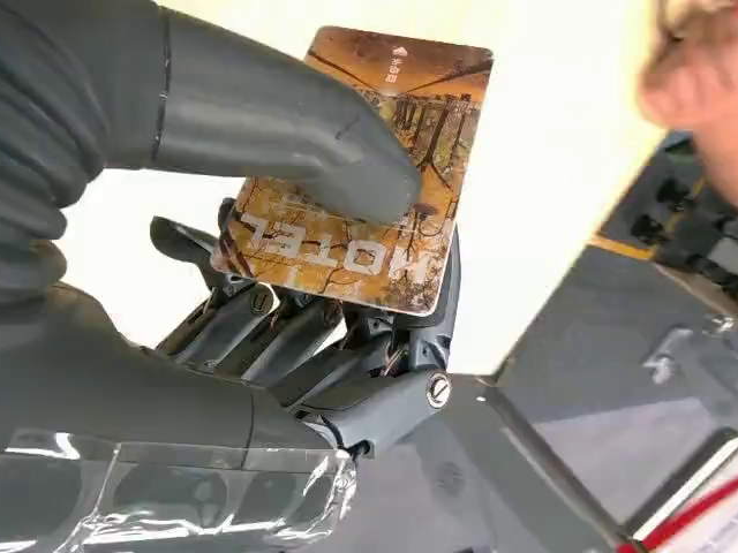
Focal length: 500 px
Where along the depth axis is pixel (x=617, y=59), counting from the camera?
around 39.7cm
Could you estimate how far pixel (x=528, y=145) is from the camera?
around 40.0cm
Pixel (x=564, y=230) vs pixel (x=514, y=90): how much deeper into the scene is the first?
around 14.4cm
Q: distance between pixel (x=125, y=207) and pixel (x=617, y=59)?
around 38.4cm
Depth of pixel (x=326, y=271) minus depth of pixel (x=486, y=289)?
around -36.7cm
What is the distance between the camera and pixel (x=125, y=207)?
around 26.5cm
